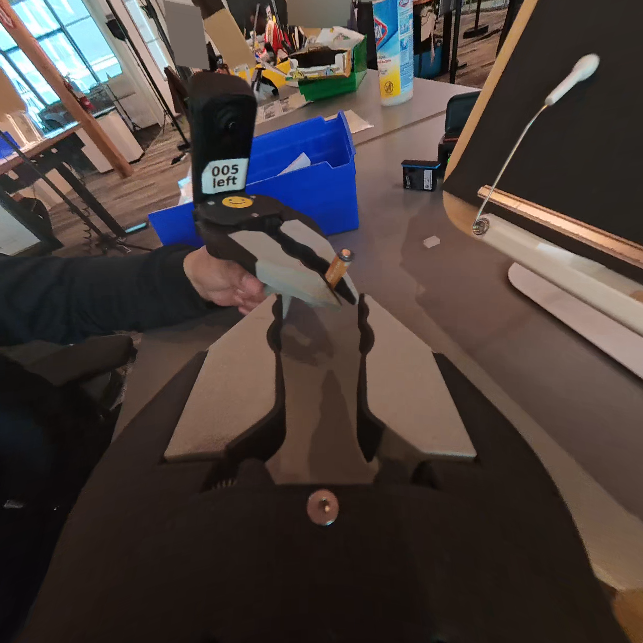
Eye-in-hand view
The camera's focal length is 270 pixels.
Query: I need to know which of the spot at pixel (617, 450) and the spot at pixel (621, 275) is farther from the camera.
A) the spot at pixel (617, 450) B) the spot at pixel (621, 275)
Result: A
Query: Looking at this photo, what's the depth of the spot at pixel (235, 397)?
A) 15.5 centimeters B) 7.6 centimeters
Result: B
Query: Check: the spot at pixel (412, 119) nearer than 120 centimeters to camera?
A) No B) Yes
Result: B
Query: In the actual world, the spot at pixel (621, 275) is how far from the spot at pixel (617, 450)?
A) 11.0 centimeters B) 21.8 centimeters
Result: A
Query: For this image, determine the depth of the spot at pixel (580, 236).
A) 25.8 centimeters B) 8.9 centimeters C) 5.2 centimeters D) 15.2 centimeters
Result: D
